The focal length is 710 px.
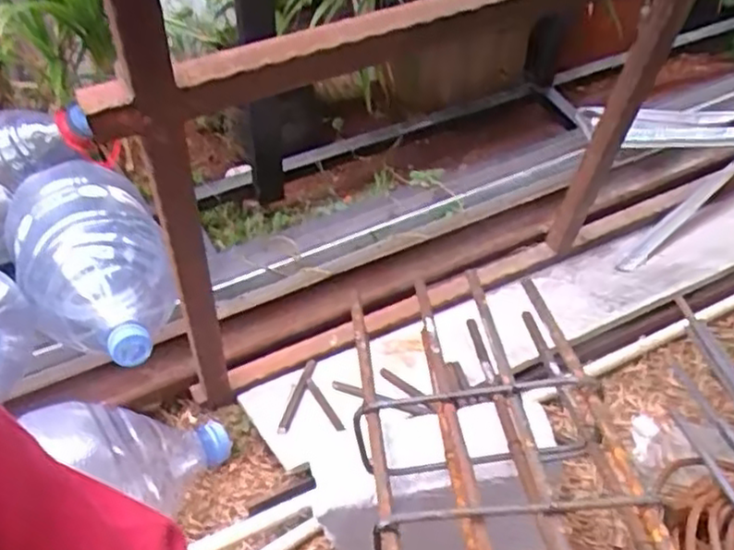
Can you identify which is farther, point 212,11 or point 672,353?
point 212,11

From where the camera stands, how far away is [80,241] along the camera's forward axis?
1.11 meters

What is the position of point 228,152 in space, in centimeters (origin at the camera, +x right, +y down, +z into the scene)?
(-36.3, -32.0, 188.2)

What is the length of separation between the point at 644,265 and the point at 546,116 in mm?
707

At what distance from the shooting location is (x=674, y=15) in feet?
3.21

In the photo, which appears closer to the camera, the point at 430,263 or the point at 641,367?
the point at 641,367

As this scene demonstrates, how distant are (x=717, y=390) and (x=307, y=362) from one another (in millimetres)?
637

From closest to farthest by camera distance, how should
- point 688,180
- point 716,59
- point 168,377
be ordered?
point 168,377
point 688,180
point 716,59

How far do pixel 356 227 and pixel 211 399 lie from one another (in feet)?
1.68

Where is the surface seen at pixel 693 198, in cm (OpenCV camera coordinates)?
(66.9, -15.7, 146.9)

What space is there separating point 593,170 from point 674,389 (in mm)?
400

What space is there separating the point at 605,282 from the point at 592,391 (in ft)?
2.12

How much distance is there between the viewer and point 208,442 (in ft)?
3.45

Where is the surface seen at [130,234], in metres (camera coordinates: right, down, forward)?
(-0.367, -0.063, 1.110)

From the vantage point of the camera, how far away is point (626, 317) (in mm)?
1179

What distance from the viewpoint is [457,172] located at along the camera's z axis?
1.69 meters

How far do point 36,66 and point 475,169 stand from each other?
978mm

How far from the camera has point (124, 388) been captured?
1177mm

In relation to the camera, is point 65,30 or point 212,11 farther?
point 212,11

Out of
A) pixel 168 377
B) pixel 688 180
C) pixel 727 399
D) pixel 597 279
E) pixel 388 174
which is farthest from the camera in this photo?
pixel 388 174

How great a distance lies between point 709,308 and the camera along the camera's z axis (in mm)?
1231

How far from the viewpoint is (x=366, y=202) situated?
1591 mm

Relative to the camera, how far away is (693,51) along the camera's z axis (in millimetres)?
2145
